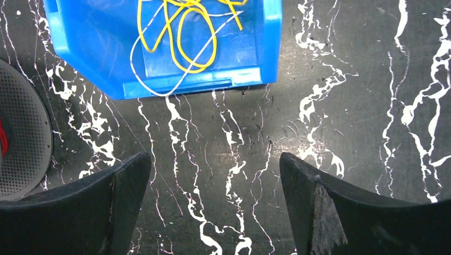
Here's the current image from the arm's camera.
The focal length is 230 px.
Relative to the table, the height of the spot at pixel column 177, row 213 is 0 centimeters.
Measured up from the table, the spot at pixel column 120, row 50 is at 6 centimeters.
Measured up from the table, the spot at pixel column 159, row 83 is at 6 centimeters.
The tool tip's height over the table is 12 centimeters.
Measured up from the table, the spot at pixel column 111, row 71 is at 7 centimeters.
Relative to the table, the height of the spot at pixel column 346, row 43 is 0 centimeters.
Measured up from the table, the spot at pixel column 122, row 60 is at 5 centimeters.
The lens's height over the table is 26 centimeters.
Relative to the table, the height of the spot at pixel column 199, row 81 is 6 centimeters.
